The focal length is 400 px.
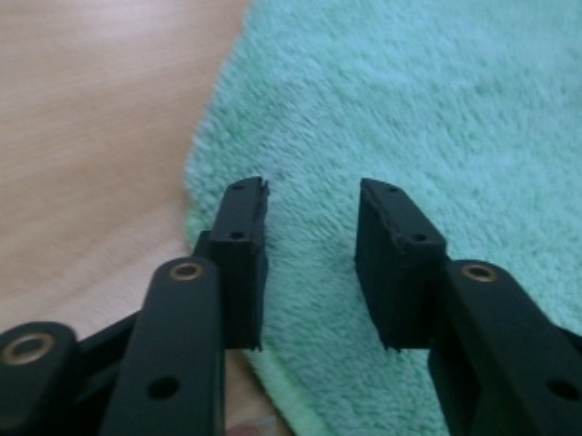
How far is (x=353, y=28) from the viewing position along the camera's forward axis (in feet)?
0.529

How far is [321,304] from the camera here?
0.318 ft

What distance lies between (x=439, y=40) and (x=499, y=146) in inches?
2.17

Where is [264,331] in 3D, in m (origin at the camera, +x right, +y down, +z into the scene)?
(-0.006, 0.027, 0.092)

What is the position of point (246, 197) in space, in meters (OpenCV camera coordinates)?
(-0.010, -0.005, 0.093)

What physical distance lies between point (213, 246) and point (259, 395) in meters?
0.037

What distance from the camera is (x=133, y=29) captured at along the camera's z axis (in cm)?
14.6

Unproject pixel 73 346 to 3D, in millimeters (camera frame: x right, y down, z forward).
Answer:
(-32, 19, 57)

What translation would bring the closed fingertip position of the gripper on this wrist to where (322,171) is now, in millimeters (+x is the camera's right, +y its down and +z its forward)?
(1, -21, 3)

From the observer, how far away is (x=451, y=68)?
159 mm

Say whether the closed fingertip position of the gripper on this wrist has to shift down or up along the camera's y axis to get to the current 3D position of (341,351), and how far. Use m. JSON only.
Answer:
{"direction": "down", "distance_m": 0.024}

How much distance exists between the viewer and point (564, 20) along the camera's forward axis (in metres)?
0.192

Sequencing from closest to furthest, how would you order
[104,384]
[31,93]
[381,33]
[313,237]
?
[104,384], [313,237], [31,93], [381,33]

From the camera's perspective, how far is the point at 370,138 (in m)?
0.128

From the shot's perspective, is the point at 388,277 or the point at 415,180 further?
the point at 415,180

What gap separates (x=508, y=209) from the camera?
128mm

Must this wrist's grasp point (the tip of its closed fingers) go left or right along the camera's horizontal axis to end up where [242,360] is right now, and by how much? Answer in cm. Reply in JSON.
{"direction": "left", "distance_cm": 1.9}

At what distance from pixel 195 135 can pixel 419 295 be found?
8.3 cm

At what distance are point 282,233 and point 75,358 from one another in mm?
58

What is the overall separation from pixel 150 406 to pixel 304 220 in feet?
0.219

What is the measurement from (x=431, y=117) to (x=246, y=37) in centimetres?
7.6

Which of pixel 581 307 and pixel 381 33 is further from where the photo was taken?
pixel 381 33

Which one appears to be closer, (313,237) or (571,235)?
(313,237)

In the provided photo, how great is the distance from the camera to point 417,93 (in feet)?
0.477

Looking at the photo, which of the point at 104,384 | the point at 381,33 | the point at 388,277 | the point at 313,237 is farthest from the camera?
the point at 381,33

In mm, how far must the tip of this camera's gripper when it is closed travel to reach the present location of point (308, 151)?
28

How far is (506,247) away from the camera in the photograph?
0.119 m
